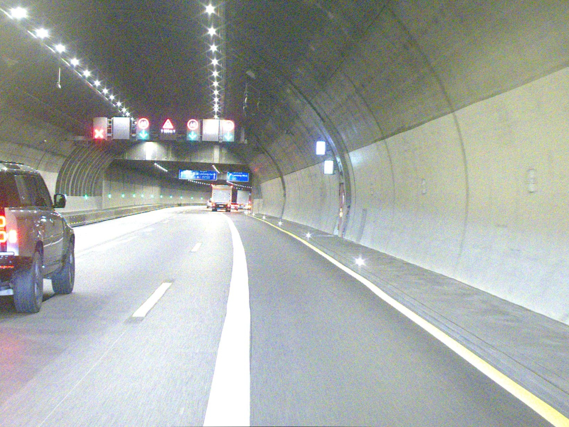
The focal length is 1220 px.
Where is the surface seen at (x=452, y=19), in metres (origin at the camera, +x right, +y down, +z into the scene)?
(2.57, -2.94, 18.61)

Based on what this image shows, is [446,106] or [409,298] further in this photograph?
[446,106]

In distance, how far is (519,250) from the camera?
18.1 metres

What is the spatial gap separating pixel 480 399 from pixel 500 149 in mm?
10519

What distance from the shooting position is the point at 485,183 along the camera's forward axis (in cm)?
2111

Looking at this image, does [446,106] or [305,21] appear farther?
[305,21]

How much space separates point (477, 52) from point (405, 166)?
12.8 metres

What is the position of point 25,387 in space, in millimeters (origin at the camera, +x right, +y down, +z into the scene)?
(-2043, 1364, 9592)

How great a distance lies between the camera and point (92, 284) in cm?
2029

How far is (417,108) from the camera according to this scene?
26.5 metres

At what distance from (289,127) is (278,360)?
174 ft

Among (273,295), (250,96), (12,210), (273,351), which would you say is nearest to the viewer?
(273,351)

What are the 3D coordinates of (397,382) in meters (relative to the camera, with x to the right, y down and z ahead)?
(0.95, 1.40, 10.20)

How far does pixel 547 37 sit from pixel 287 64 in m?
27.8

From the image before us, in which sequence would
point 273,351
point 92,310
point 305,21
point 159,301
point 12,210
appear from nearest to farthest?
point 273,351, point 12,210, point 92,310, point 159,301, point 305,21

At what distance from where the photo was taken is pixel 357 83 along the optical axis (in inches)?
1277

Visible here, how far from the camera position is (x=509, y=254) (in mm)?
18518

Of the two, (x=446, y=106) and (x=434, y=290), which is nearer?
(x=434, y=290)

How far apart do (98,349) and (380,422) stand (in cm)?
434

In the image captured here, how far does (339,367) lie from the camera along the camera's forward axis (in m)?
11.2

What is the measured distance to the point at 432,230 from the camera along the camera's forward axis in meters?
26.6

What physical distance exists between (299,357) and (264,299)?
6.30 meters

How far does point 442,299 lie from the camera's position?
712 inches
